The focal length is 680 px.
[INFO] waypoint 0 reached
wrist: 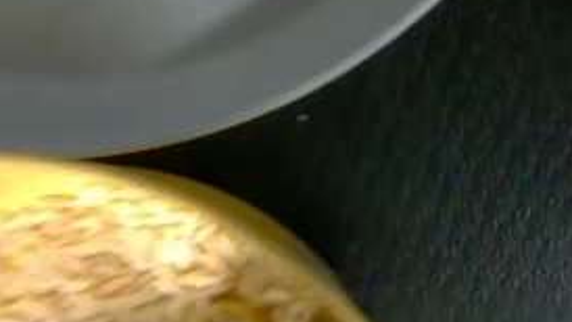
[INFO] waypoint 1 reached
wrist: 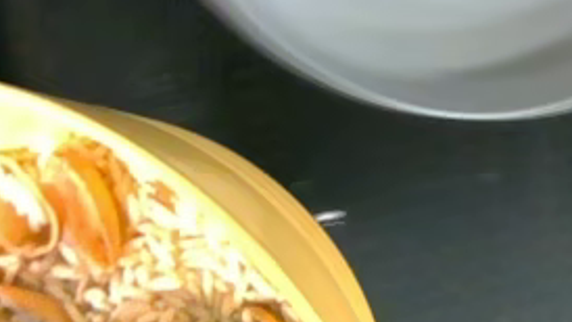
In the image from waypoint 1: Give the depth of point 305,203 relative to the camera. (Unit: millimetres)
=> 208 mm
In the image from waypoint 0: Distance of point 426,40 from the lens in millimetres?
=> 123 mm
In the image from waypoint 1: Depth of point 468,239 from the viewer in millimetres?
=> 203 mm
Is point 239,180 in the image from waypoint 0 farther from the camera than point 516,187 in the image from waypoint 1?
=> no
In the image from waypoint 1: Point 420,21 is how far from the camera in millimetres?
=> 199 mm
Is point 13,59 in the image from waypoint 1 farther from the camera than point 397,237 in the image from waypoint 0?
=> yes
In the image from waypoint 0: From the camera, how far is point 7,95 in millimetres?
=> 133 mm
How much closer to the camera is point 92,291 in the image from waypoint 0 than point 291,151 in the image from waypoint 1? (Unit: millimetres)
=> 74 mm
